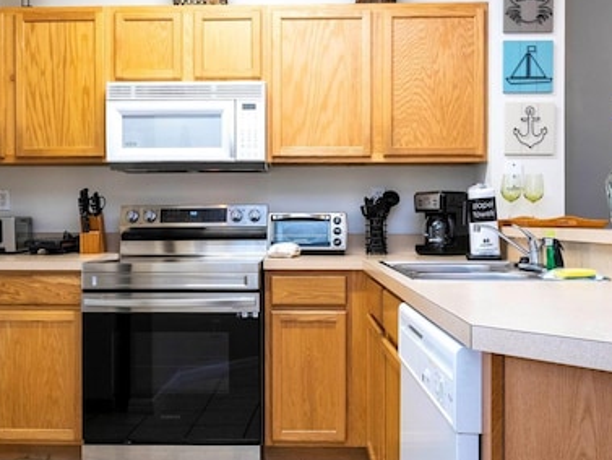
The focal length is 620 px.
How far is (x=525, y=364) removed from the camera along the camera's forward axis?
3.36 feet

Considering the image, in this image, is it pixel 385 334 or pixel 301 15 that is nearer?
pixel 385 334

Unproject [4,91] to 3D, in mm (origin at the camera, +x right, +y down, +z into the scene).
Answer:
(-1490, -681, 2955)

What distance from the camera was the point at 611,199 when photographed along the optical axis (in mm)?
1973

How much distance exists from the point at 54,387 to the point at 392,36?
2.24 metres

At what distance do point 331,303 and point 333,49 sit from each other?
122cm

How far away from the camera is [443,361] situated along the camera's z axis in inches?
46.1

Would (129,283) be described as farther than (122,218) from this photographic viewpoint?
No

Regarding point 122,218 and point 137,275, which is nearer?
point 137,275

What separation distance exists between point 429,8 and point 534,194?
3.33 feet

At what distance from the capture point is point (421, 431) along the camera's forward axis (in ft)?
4.66

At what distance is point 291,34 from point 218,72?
398 mm

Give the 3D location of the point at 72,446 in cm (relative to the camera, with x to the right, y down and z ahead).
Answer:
(-105, 97, 273)

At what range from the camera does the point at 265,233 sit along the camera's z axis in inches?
123

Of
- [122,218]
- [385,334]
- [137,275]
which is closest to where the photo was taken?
[385,334]

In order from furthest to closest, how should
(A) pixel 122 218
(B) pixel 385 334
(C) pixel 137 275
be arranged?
(A) pixel 122 218
(C) pixel 137 275
(B) pixel 385 334

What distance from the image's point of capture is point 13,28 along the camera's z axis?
9.69 ft

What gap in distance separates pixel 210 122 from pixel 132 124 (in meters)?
0.37

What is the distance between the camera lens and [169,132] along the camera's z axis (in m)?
2.90

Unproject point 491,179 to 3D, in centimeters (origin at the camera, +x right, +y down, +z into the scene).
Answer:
(88, -24, 301)

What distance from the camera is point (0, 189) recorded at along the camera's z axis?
3.28 metres

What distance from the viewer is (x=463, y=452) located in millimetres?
1088

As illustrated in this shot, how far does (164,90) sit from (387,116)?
1.07 meters
